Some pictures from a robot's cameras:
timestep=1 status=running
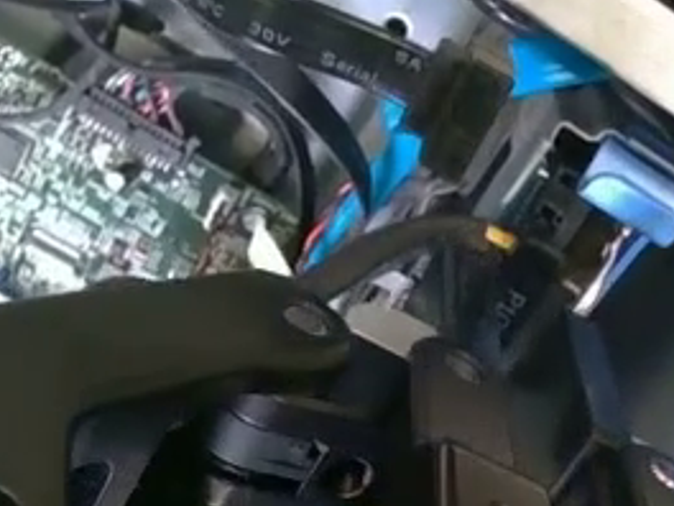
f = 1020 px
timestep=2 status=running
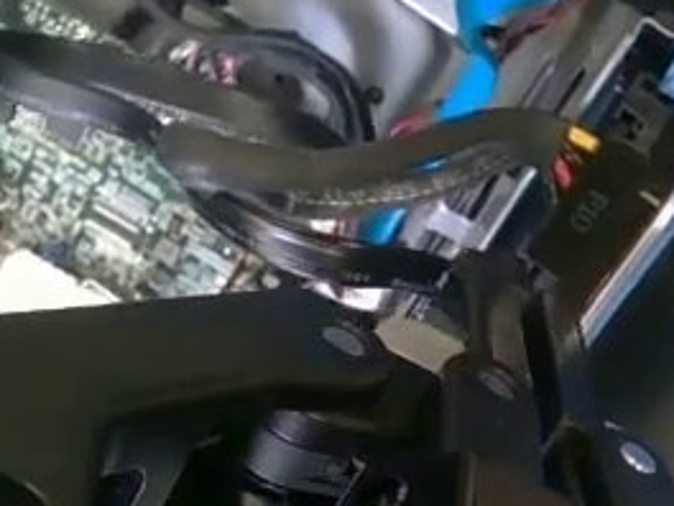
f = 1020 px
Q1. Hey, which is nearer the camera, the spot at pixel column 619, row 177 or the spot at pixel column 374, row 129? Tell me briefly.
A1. The spot at pixel column 619, row 177 is the nearer one.

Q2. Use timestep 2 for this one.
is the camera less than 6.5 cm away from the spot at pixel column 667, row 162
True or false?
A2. False.

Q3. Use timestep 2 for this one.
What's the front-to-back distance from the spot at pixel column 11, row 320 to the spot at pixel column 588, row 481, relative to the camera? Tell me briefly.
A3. Around 2.1 cm deeper.

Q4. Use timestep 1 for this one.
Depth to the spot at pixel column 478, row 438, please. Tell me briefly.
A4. The spot at pixel column 478, row 438 sits about 11.1 cm away.

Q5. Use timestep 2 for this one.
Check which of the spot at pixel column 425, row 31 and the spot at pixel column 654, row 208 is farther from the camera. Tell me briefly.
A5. The farther one is the spot at pixel column 425, row 31.

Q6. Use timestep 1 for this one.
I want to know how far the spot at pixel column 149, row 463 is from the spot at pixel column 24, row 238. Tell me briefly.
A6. Around 23.1 cm.

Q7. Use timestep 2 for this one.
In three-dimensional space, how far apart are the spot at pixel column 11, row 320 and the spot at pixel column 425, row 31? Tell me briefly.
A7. About 22.5 cm.

